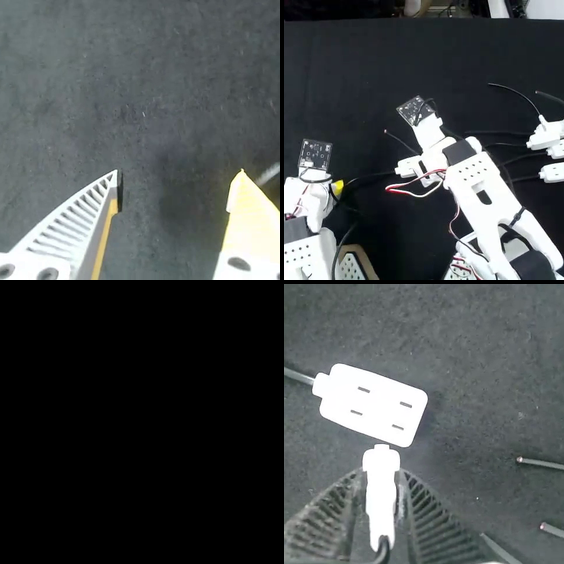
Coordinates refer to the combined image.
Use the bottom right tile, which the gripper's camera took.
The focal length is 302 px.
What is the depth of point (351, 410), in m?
0.152
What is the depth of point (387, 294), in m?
0.151
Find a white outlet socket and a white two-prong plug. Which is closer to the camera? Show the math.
White outlet socket: pixel (373, 404), depth ≈ 15.1 cm
White two-prong plug: pixel (381, 486), depth ≈ 12.5 cm
Compare the depths: 12.5 < 15.1
Closer: white two-prong plug
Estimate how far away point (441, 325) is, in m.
0.154
